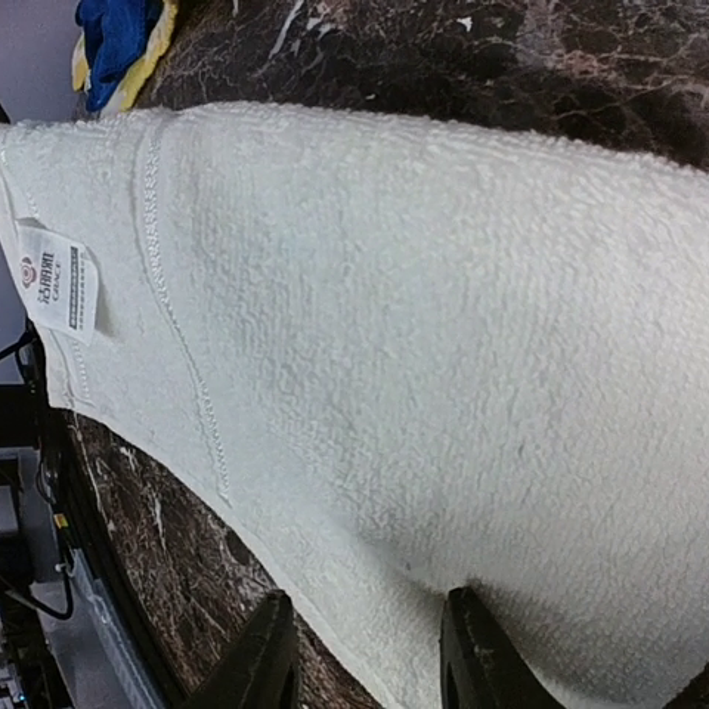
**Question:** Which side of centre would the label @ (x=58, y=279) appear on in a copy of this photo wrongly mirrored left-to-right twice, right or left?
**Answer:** Left.

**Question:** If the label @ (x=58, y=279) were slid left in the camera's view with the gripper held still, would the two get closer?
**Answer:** No.

